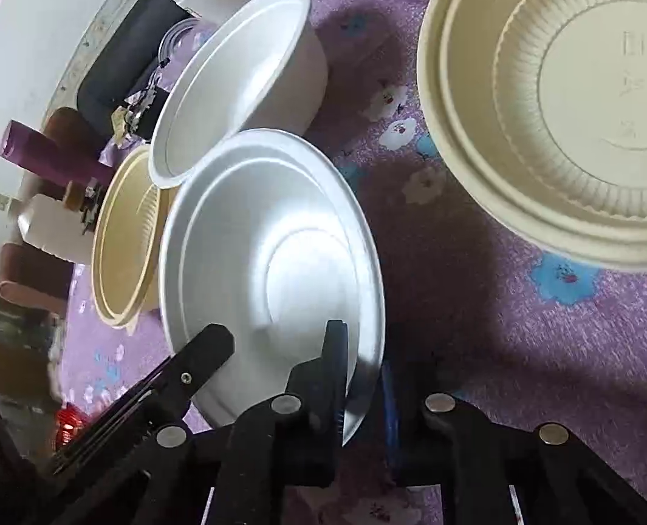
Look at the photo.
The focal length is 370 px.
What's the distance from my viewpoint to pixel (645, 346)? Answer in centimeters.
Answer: 8.1 cm
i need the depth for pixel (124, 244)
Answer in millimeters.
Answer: 311 mm
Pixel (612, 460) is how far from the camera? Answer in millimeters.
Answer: 78 mm
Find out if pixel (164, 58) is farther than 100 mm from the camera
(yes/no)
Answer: yes
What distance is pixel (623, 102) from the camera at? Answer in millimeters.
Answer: 93 mm
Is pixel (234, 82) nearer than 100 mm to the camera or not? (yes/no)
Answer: no
